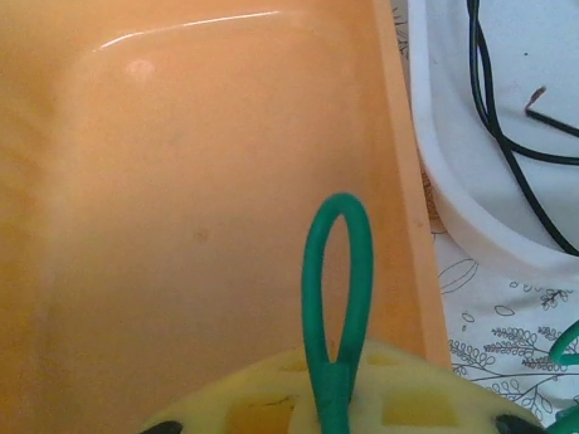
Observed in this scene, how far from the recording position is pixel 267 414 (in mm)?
74

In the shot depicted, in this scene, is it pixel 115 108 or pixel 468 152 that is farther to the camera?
pixel 115 108

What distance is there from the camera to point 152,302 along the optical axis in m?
0.196

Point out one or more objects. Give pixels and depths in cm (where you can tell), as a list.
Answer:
- green cable (339,259)
- orange bin (111,196): 21.5 cm
- white bin (476,196)

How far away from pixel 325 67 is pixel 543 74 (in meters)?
0.094

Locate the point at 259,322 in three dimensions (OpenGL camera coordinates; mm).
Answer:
(-11, -39, -186)

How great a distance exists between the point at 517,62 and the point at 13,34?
0.213 meters

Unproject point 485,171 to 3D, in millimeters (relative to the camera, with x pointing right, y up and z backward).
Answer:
(77, 18, -187)

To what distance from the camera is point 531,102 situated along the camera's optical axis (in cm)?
19.3

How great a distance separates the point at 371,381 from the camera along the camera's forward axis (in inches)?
2.94

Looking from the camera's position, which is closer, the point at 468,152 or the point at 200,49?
the point at 468,152

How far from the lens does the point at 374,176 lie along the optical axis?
192mm

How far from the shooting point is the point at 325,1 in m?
0.214

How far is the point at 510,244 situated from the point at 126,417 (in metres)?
0.146

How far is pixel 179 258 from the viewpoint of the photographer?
0.200 metres

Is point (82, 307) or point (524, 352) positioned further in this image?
point (82, 307)

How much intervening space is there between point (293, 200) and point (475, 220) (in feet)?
0.299

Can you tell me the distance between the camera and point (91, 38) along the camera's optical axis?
0.762 ft
